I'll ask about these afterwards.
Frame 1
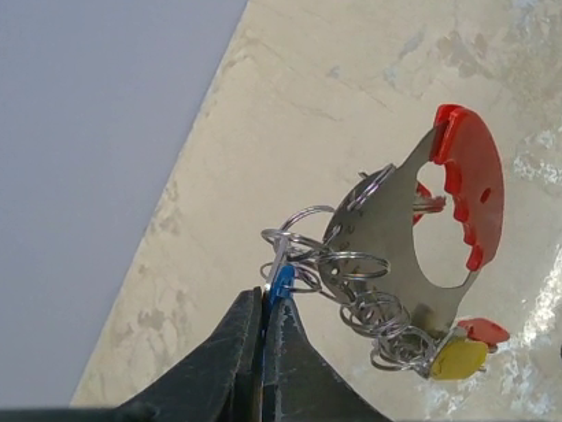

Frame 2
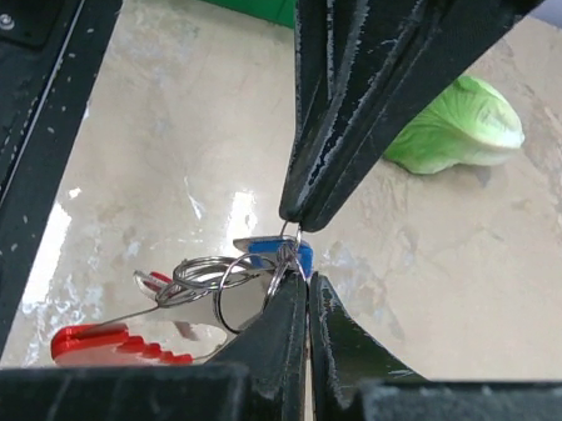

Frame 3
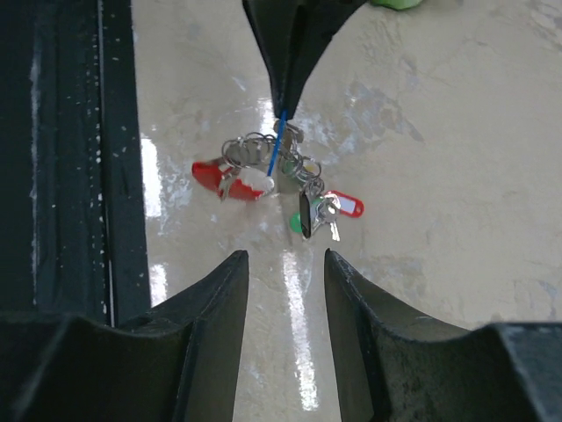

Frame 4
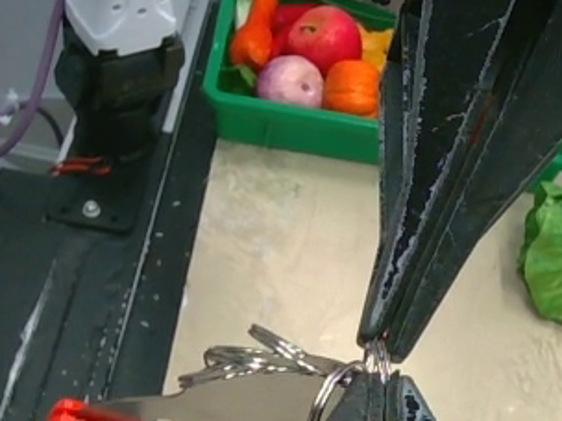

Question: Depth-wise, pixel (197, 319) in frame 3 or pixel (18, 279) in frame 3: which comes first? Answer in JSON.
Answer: {"answer": "pixel (197, 319) in frame 3"}

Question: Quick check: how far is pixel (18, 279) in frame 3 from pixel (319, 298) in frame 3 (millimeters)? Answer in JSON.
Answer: {"answer_mm": 295}

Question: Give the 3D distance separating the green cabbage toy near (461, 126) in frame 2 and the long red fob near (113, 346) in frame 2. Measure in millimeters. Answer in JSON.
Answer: {"answer_mm": 452}

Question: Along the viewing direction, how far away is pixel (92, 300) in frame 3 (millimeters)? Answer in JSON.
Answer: {"answer_mm": 334}

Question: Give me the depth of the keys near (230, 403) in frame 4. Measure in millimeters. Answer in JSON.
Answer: {"answer_mm": 159}

